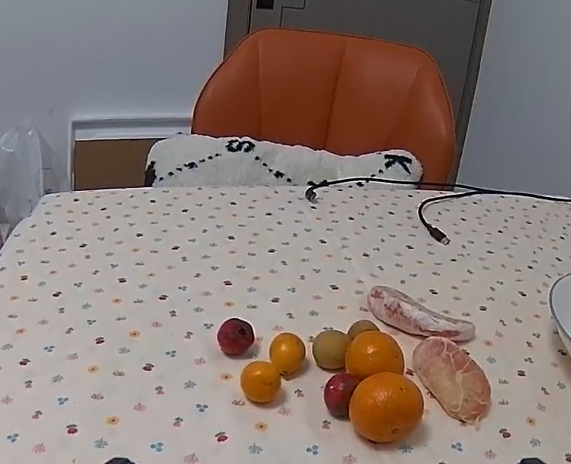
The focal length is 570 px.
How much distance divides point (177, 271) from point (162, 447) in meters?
0.201

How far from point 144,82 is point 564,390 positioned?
1652mm

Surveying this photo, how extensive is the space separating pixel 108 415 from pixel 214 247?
0.757 feet

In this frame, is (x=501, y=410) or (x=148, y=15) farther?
(x=148, y=15)

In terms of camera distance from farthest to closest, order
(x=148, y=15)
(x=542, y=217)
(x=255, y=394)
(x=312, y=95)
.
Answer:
(x=148, y=15), (x=312, y=95), (x=542, y=217), (x=255, y=394)

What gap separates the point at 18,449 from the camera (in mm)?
278

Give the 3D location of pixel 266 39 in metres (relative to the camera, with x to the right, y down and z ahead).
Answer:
(-0.041, -0.377, 1.053)

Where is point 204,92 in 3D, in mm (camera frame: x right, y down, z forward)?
(-150, -261, 1017)

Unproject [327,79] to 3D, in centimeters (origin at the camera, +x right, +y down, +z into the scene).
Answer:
(7.7, -29.3, 105.3)

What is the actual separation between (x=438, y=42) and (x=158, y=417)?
1.821 metres

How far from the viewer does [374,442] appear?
0.309 m

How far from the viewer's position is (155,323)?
0.403 meters

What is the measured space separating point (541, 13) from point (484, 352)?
150.1cm

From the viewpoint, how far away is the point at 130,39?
1680mm

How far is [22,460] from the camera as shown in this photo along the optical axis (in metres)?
0.271

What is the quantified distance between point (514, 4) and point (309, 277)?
1604 millimetres

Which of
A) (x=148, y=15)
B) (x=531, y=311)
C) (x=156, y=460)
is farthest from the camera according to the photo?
(x=148, y=15)

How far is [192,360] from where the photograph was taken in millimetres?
367

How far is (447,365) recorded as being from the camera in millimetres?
357

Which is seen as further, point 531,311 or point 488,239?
point 488,239

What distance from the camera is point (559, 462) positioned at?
0.975 feet

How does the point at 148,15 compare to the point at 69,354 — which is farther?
the point at 148,15

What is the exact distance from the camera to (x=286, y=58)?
1.044m
